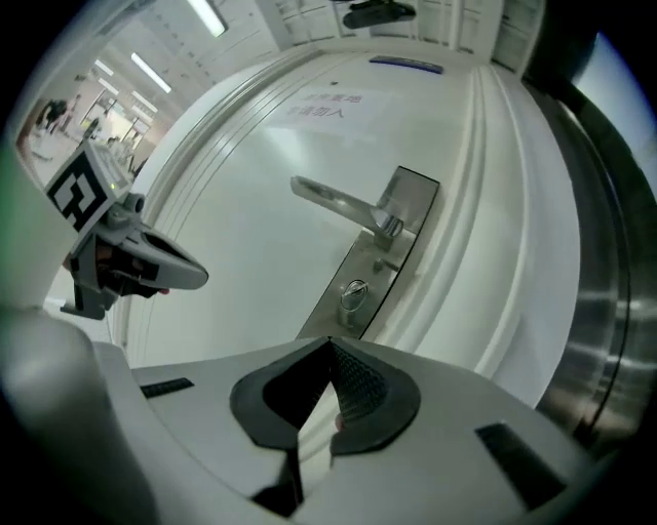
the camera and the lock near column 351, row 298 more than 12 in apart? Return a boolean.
False
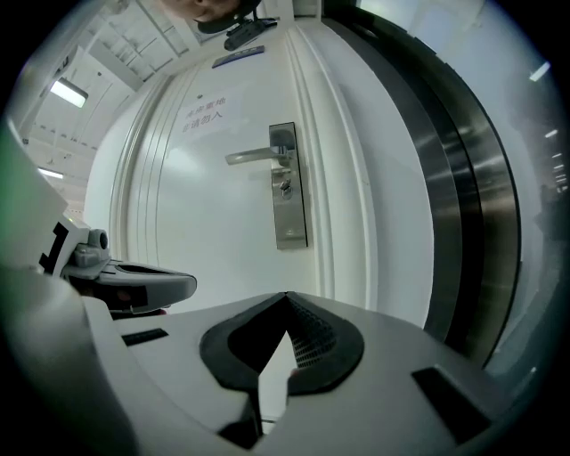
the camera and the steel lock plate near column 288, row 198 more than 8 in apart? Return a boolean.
True
